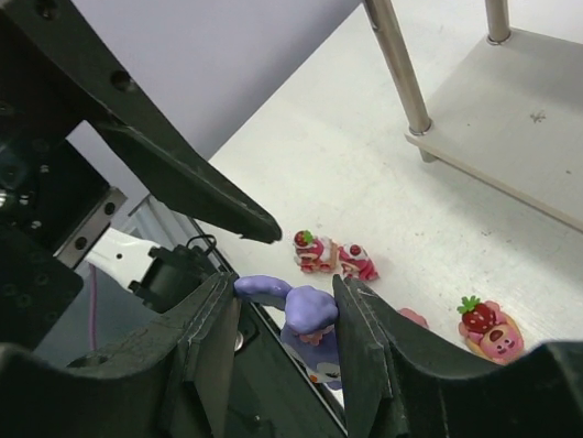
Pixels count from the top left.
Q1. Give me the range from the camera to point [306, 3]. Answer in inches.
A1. 30.7 inches

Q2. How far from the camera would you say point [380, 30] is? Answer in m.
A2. 0.410 metres

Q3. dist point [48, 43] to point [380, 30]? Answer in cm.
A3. 33.8 centimetres

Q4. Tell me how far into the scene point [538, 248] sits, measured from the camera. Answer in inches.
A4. 18.9 inches

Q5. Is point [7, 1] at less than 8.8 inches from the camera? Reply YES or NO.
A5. YES

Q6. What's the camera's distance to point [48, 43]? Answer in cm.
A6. 14.3 centimetres

